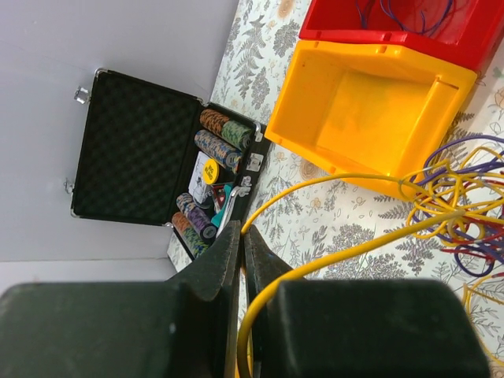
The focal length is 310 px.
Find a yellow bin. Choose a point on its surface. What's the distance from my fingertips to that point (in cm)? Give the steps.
Where the fingertips would meet: pixel (242, 229), depth: about 14.9 cm
Yellow bin: pixel (361, 108), depth: about 36.5 cm
Forward = object depth - fingertip depth = 36.5 - 14.9 = 21.6 cm
Right of the fingertips: about 13.8 cm
Down from the fingertips: about -11.7 cm
Straight-line distance = sqrt(forward^2 + right^2 + down^2) = sqrt(21.6^2 + 13.8^2 + (-11.7)^2) = 28.2 cm
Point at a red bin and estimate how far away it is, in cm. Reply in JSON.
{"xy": [468, 37], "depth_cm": 24.4}
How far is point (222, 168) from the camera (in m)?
0.577
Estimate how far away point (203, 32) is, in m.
0.637
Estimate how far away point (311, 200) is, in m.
0.418
